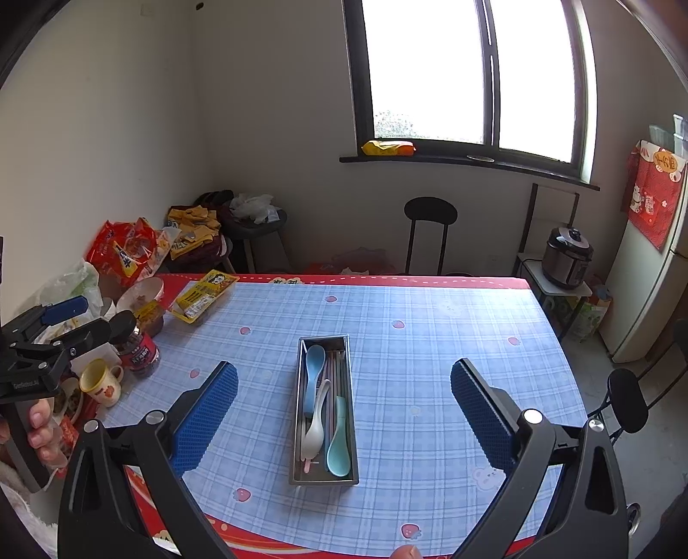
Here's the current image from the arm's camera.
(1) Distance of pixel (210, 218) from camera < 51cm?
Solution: Nope
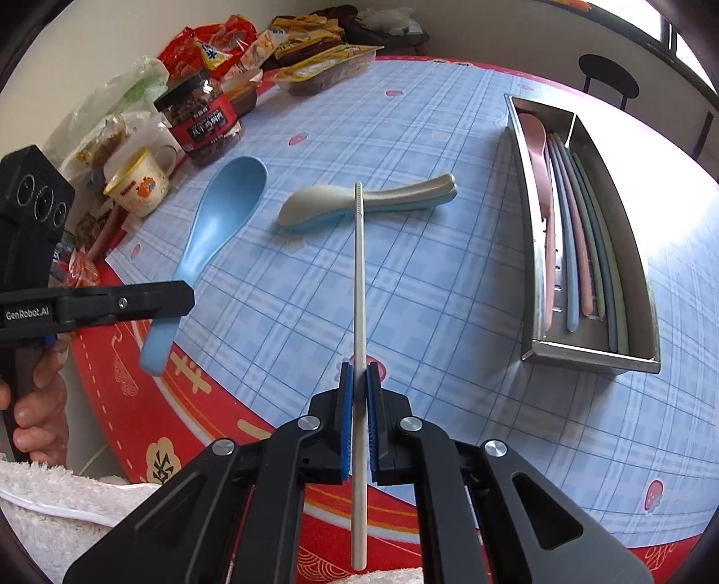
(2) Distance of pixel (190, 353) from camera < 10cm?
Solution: Nope
